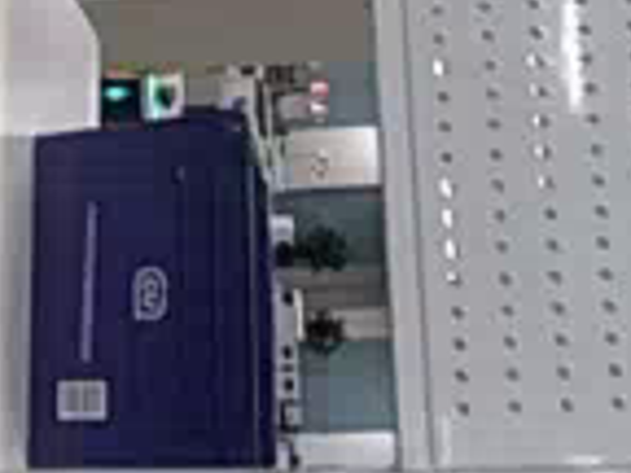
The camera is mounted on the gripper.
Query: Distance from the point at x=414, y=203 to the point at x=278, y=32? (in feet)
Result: 7.6 feet
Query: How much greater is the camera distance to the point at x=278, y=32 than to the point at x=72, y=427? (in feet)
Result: 4.7 feet
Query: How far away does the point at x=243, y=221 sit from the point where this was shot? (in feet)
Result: 4.4 feet
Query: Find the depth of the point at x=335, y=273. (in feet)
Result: 36.0 feet
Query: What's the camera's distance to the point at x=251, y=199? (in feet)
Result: 4.4 feet
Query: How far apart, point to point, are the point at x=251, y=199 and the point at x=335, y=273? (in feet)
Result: 31.6 feet
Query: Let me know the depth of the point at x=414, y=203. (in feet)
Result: 1.7 feet
